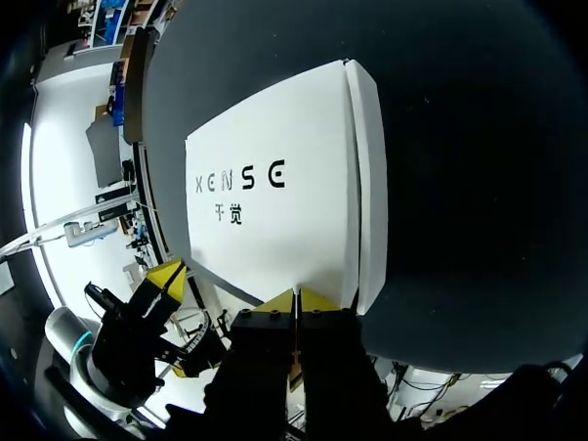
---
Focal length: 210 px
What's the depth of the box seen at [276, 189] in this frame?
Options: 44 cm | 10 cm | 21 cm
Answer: 10 cm
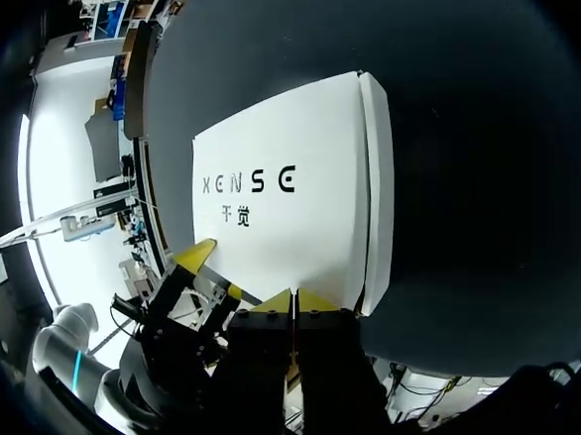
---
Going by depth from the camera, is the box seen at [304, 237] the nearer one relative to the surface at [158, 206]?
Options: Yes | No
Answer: Yes
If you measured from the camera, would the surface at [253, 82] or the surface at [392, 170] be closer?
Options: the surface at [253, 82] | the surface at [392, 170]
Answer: the surface at [392, 170]
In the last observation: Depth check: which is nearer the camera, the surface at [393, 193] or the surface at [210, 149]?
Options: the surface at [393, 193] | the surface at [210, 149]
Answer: the surface at [393, 193]
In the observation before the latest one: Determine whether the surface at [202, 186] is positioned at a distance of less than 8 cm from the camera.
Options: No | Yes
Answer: No
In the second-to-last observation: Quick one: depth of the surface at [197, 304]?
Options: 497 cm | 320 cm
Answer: 320 cm
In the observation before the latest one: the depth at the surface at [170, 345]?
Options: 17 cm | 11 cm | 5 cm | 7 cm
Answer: 17 cm
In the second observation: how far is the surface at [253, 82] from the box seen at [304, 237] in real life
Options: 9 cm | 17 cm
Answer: 17 cm
